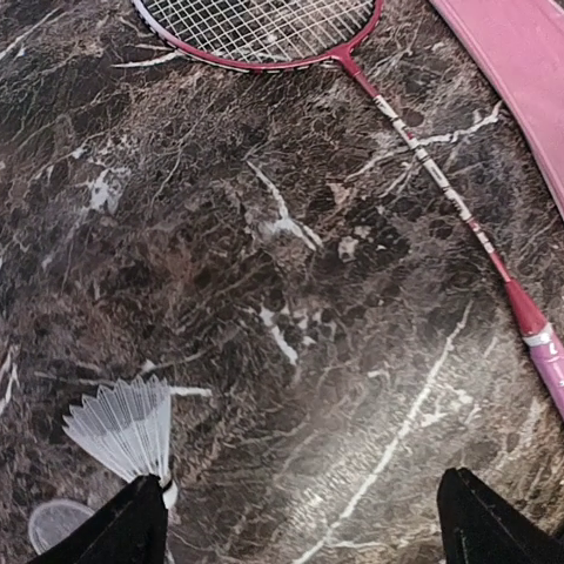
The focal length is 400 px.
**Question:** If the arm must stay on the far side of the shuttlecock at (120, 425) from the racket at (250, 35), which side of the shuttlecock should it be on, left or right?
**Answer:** left

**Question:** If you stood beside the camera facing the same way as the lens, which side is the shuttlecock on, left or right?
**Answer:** left

